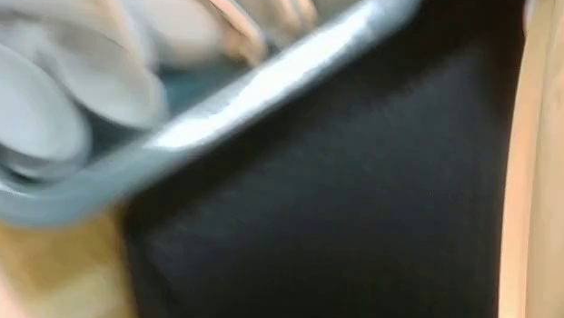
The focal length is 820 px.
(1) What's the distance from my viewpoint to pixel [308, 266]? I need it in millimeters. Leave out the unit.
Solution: 407
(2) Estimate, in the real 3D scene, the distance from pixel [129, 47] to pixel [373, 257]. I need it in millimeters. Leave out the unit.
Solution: 159
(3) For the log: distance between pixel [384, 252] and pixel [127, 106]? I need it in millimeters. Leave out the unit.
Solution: 150
